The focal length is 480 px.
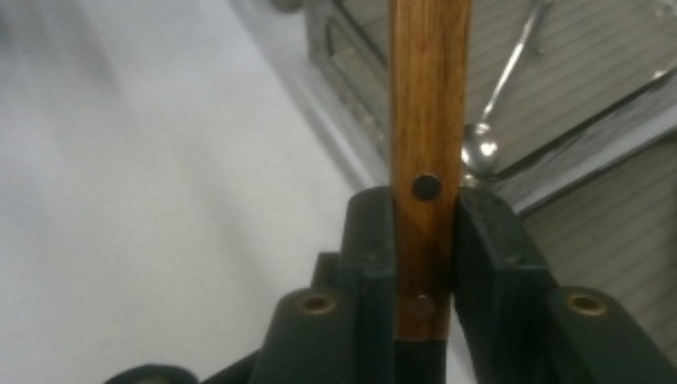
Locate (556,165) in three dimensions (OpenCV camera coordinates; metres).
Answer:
(0.105, -0.013, 0.224)

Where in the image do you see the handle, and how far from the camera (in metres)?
(429,69), 0.080 metres

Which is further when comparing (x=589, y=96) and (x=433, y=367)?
(x=589, y=96)

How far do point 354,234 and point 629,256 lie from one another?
8.93 inches

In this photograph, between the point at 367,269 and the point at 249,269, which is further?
the point at 249,269

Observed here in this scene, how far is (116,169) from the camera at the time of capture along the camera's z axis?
0.27 metres

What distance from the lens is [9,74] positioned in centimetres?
29.6

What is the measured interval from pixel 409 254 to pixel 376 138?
0.18 metres

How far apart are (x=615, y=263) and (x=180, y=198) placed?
9.19 inches

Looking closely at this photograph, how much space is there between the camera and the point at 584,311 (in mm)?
63

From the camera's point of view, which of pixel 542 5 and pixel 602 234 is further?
pixel 542 5

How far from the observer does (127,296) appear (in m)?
0.24

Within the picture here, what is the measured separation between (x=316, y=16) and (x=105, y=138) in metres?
0.14

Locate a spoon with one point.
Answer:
(480, 149)

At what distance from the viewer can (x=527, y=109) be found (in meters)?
0.28

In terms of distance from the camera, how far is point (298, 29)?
312mm

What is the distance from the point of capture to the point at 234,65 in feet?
0.98

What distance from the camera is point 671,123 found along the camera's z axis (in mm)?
279

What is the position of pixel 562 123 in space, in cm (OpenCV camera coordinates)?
(13.6, -4.2, 28.1)
